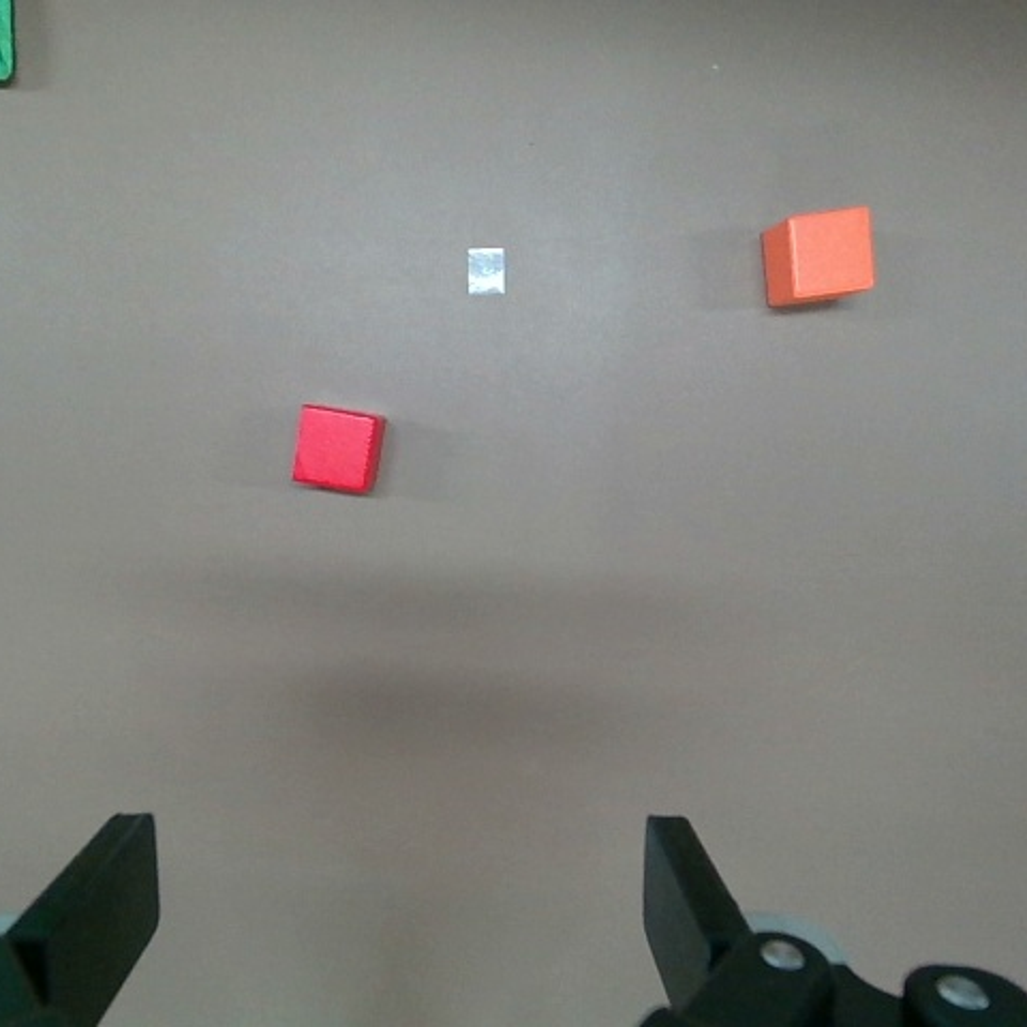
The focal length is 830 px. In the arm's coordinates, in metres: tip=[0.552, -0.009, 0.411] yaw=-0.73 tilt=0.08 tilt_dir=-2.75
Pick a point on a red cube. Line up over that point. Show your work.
Red cube: at (339, 448)
Going straight down, the gripper lands at: (463, 515)
Offset right in the image ≈ -0.076 m
Offset up in the image ≈ 0.051 m
Image right, in the arm's axes = (cos(yaw), sin(yaw)) = (cos(-0.73), sin(-0.73)) = (0.745, -0.667)
Image up, in the arm's axes = (-sin(yaw), cos(yaw)) = (0.667, 0.745)
Move = offset right * image right + offset up * image up = -0.076 * (0.745, -0.667) + 0.051 * (0.667, 0.745) = (-0.023, 0.089) m
New position = tip + move = (0.552, -0.009) + (-0.023, 0.089) = (0.529, 0.080) m
Distance to move = sqrt((-0.023)^2 + 0.089^2) = 0.092 m
Lined up before the move (within 0.02 m)? 0.092 >= 0.02, so no
